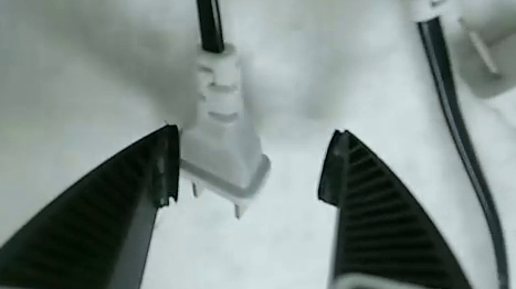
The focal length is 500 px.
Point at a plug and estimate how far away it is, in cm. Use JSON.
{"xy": [223, 160], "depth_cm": 12.6}
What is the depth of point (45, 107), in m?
0.126
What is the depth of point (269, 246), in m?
0.153
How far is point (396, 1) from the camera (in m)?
0.107
